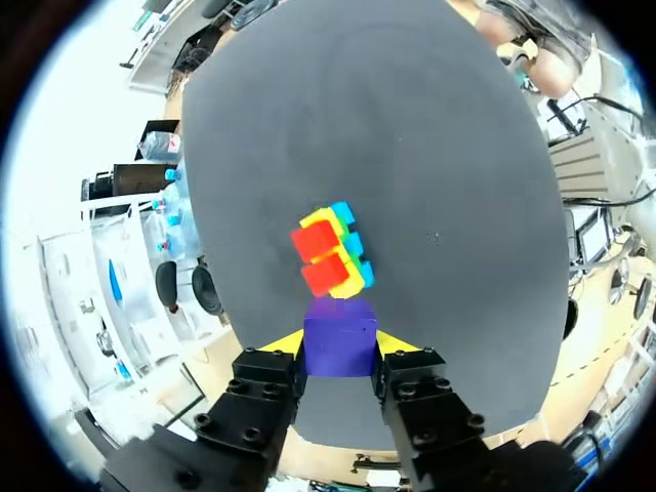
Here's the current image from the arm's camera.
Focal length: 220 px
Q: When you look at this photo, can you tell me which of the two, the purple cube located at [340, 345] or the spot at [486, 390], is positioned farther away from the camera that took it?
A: the spot at [486, 390]
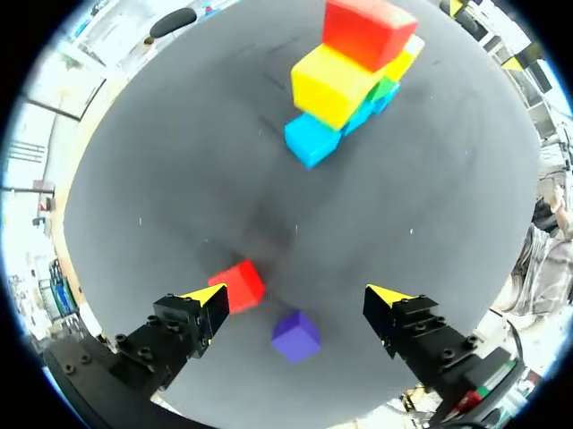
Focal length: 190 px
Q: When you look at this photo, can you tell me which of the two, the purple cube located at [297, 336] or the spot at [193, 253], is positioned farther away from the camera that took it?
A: the spot at [193, 253]
